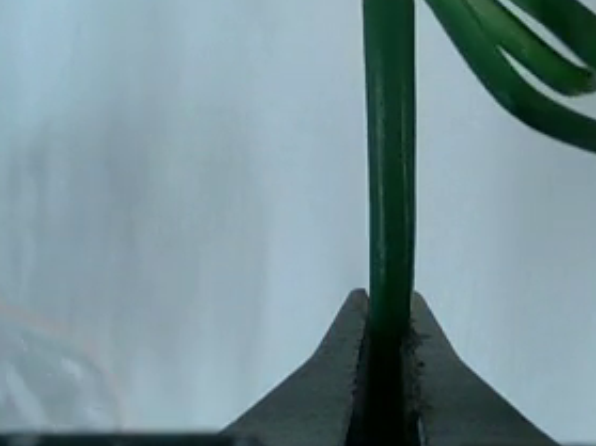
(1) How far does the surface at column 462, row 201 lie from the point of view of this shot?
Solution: 46.0 centimetres
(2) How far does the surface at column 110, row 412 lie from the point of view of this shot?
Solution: 62.0 centimetres
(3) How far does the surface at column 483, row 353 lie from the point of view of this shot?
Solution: 45.2 centimetres
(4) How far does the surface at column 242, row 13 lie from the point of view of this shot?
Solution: 55.0 centimetres
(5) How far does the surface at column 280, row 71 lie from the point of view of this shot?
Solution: 53.1 centimetres
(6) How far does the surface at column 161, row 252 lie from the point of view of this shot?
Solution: 58.9 centimetres
